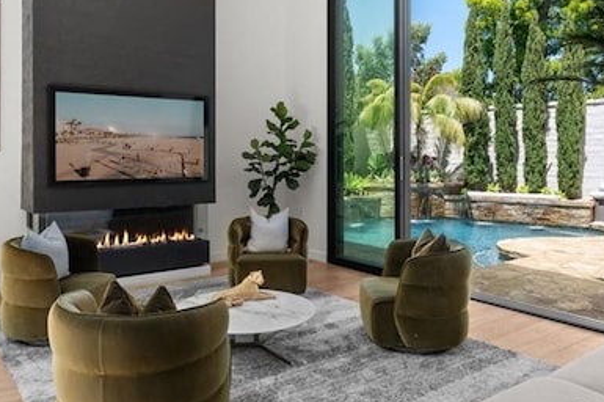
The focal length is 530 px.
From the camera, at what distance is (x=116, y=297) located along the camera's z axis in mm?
2173

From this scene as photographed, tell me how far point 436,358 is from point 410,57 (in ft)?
10.0

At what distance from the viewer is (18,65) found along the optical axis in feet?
15.6

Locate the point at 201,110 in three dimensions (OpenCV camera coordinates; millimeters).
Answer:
(-1039, -934, 5421)

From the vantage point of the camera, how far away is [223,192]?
6.14 meters

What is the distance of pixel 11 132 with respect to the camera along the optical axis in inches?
187

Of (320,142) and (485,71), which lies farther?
(320,142)

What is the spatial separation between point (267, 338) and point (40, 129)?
2681 mm

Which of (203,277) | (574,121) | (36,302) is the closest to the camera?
(36,302)

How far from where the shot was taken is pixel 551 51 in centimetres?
451

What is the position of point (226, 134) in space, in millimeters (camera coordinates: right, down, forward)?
(-876, -777, 6108)

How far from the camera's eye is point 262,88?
634 cm

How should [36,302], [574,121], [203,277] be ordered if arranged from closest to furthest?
[36,302] < [574,121] < [203,277]

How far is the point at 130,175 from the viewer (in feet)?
16.5

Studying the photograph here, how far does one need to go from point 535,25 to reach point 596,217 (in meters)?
1.68

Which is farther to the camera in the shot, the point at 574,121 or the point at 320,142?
the point at 320,142

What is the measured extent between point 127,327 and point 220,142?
425cm

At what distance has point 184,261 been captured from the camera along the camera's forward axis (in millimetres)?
5435

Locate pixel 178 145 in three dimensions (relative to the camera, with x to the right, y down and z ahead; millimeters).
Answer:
(-1252, -566, 5313)

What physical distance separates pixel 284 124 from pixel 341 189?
39.0 inches

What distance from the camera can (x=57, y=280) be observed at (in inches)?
136

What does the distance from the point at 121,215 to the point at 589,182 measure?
4.15 meters
